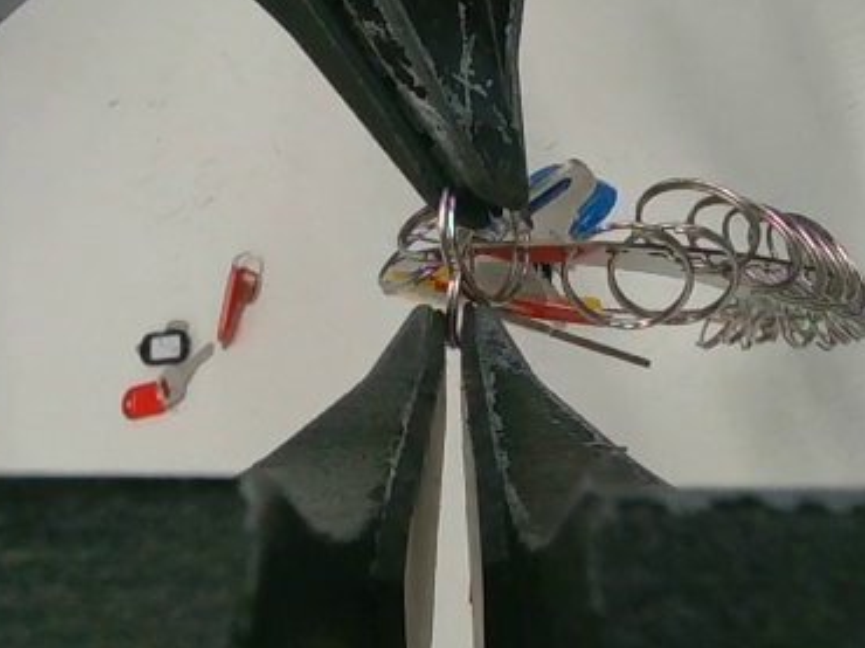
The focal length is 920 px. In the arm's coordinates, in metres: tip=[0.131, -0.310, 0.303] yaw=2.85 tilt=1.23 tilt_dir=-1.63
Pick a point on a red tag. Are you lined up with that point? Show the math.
Red tag: pixel (527, 284)
Spot straight below the gripper: (847, 422)
Gap right in the picture ≈ 0.002 m
Gap up in the picture ≈ 0.009 m
Picture right, in the arm's axes = (cos(yaw), sin(yaw)) = (cos(2.85), sin(2.85)) = (-0.958, 0.287)
Picture up, in the arm's axes = (-sin(yaw), cos(yaw)) = (-0.287, -0.958)
Move = gap right × picture right + gap up × picture up = 0.002 × (-0.958, 0.287) + 0.009 × (-0.287, -0.958) = (-0.004, -0.008) m
Target = tip + move = (0.131, -0.310) + (-0.004, -0.008) = (0.127, -0.318) m
Distance to move = √((-0.004)² + (-0.008)²) = 0.009 m
Lined up (within 0.02 m)? 0.009 < 0.02, so yes
